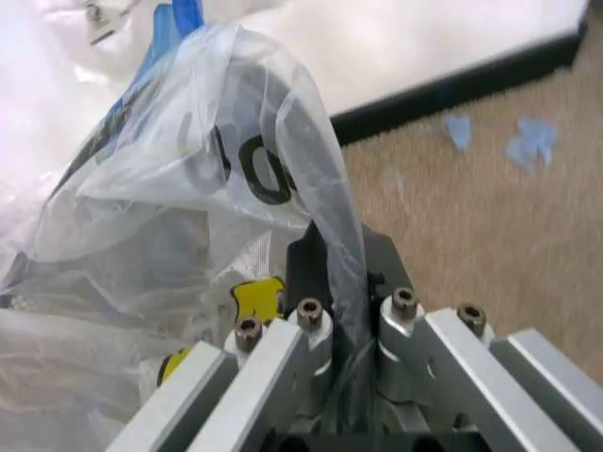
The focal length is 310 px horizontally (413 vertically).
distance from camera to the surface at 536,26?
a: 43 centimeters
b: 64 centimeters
a: 43 centimeters
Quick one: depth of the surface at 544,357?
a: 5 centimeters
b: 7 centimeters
b: 7 centimeters
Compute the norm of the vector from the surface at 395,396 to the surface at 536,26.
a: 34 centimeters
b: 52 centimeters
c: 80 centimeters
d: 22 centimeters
b: 52 centimeters
